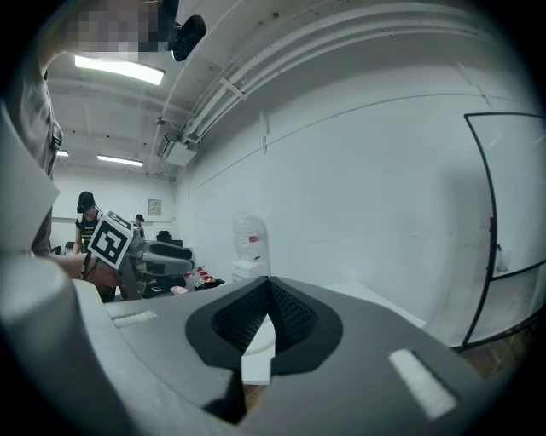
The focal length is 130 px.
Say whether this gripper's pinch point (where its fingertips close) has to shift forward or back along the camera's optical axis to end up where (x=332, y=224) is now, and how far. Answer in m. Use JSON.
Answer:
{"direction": "forward", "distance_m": 0.828}

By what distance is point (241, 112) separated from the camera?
1744mm

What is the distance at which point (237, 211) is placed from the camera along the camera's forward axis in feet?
5.388

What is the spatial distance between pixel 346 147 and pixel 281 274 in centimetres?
126.8

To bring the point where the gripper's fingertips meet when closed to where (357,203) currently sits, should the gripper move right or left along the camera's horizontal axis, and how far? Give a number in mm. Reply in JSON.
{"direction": "right", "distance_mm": 614}

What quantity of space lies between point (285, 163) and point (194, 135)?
1.848m

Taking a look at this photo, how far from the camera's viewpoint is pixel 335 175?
3.029ft

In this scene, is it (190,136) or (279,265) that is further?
(190,136)

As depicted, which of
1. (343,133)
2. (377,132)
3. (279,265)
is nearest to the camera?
(377,132)

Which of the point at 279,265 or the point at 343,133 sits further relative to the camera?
the point at 279,265

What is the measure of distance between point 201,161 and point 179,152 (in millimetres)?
514

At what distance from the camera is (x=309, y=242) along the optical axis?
104.6cm

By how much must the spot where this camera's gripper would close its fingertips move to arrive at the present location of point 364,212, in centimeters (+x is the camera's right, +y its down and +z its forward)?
(65.4, -6.8, 68.4)

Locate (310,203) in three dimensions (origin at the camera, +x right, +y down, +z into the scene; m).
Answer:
(0.317, -0.090, 1.054)

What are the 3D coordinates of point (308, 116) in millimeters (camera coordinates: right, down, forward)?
(356, -972, 1065)

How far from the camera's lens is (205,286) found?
132.3cm

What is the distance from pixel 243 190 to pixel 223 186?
1.632 feet

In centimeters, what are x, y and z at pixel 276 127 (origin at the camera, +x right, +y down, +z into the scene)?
(5.2, -99.9, 130.7)

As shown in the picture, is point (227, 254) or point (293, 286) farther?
point (227, 254)

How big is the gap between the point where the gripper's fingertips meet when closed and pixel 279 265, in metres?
1.202

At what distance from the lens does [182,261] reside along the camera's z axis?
0.644 feet

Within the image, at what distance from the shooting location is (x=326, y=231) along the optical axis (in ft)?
3.153

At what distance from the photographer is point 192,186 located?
2779mm

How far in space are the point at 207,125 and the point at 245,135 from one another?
62.0 cm

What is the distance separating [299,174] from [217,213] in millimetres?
1454

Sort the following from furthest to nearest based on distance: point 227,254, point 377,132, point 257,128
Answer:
point 227,254
point 257,128
point 377,132

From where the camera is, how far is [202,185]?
2.390 metres
